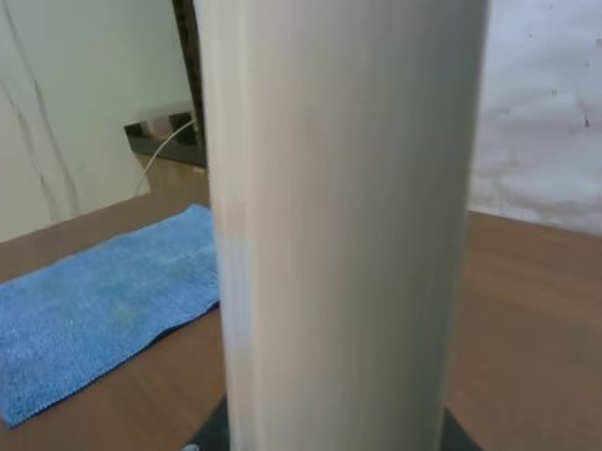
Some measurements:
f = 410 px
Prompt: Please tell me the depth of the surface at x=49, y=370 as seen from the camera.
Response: I'd say 36.0 cm.

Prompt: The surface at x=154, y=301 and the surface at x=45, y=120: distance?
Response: I get 127.8 cm.

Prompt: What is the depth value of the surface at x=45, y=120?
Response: 141.6 cm from the camera.

